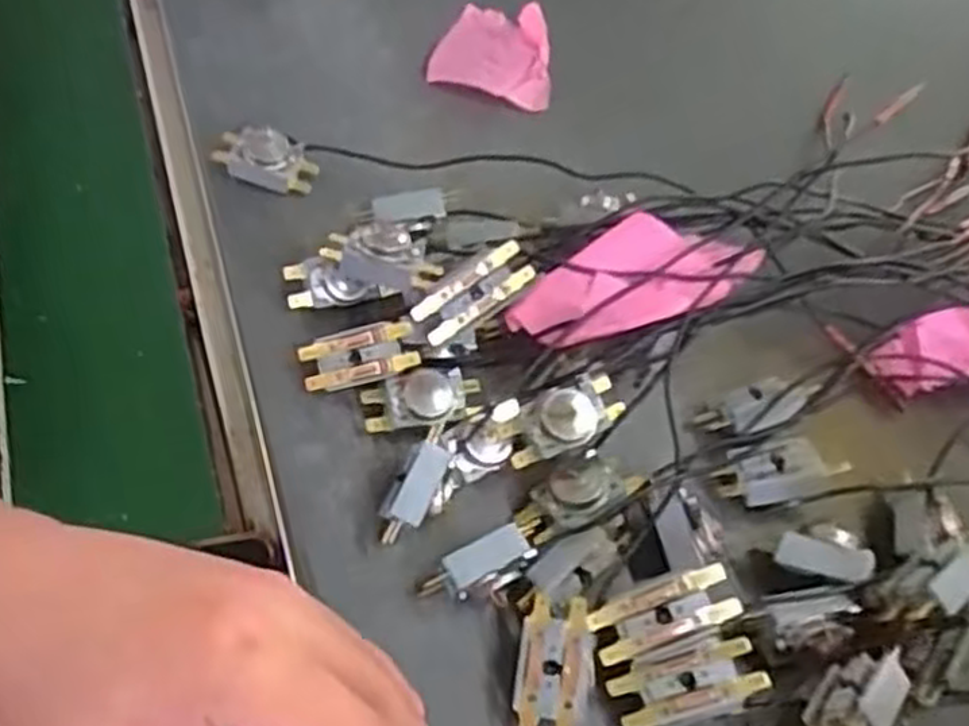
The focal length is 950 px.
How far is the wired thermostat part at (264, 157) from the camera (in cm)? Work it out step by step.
Edge pixels: (218, 140), (313, 181)
Actual size ~ 6.1 cm
Size in pixels = sqrt((313 - 218)**2 + (181 - 140)**2) = 103 px
Distance = focal length * actual size / size in pixels = 950 * 6.1 / 103 = 56.3 cm
